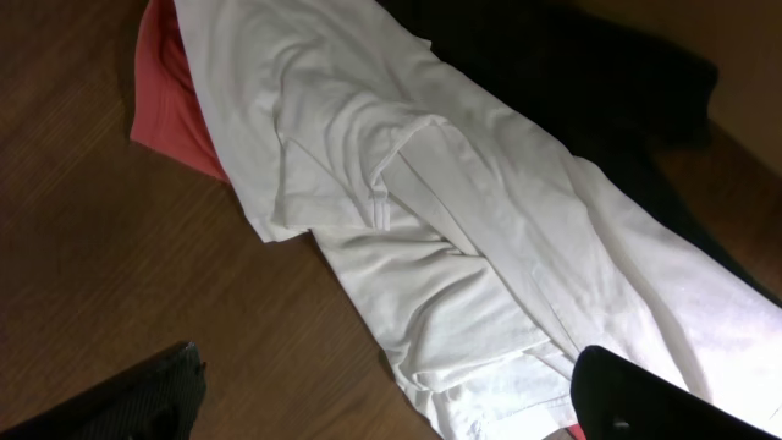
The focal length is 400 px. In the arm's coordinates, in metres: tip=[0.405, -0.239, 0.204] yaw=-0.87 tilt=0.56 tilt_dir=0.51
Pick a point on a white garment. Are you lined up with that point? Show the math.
White garment: pixel (351, 124)
Going straight down, the gripper lands at: (355, 296)
Gap right in the picture ≈ -0.007 m
Gap up in the picture ≈ 0.121 m
Picture right, in the arm's axes = (cos(yaw), sin(yaw)) = (cos(-0.87), sin(-0.87)) = (0.645, -0.764)
Picture up, in the arm's axes = (-sin(yaw), cos(yaw)) = (0.764, 0.645)
Move = gap right · picture right + gap up · picture up = -0.007 · (0.645, -0.764) + 0.121 · (0.764, 0.645) = (0.088, 0.083) m
Target = tip + move = (0.405, -0.239) + (0.088, 0.083) = (0.493, -0.156) m
Length of the move = √(0.088² + 0.083²) = 0.121 m
Lined up (within 0.02 m)? 0.121 ≥ 0.02, so no
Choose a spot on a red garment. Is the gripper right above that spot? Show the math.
Red garment: pixel (169, 126)
Going straight down, the gripper lands at: (355, 296)
Gap right in the picture ≈ -0.139 m
Gap up in the picture ≈ 0.122 m
Picture right, in the arm's axes = (cos(yaw), sin(yaw)) = (cos(-0.87), sin(-0.87)) = (0.645, -0.764)
Picture up, in the arm's axes = (-sin(yaw), cos(yaw)) = (0.764, 0.645)
Move = gap right · picture right + gap up · picture up = -0.139 · (0.645, -0.764) + 0.122 · (0.764, 0.645) = (0.004, 0.185) m
Target = tip + move = (0.405, -0.239) + (0.004, 0.185) = (0.409, -0.054) m
Length of the move = √(0.004² + 0.185²) = 0.185 m
Lined up (within 0.02 m)? 0.185 ≥ 0.02, so no
